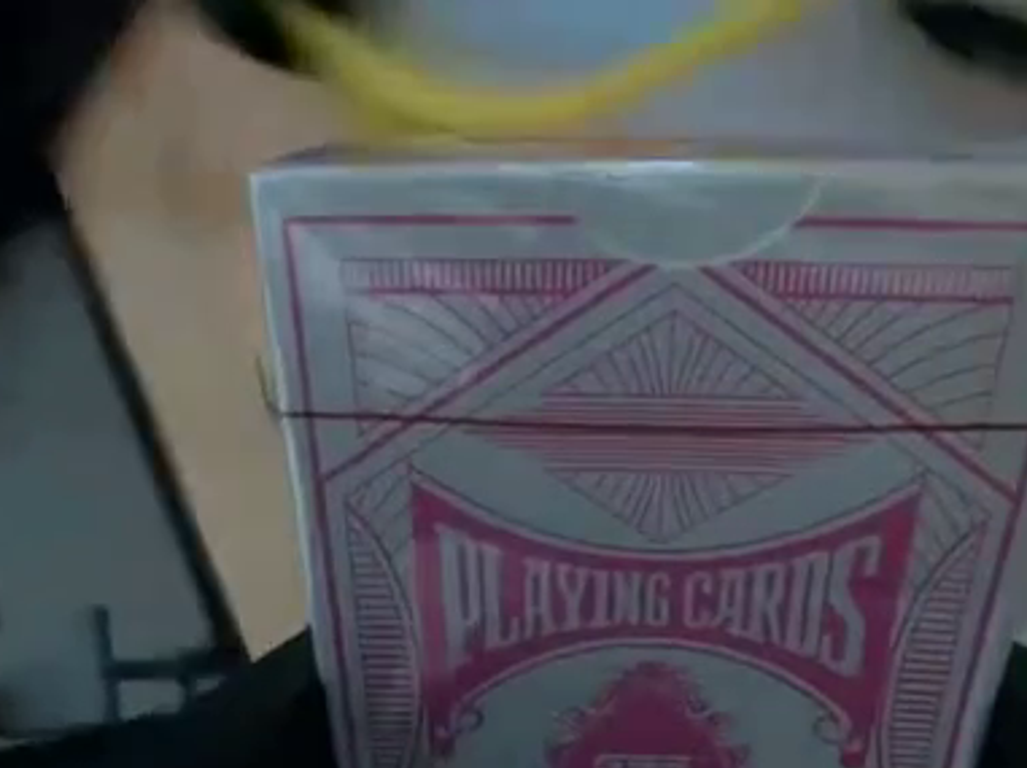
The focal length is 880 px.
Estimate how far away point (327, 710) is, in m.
0.083
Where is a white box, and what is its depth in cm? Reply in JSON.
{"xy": [677, 381], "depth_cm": 7.1}
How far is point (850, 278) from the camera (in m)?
0.066
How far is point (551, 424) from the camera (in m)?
0.073
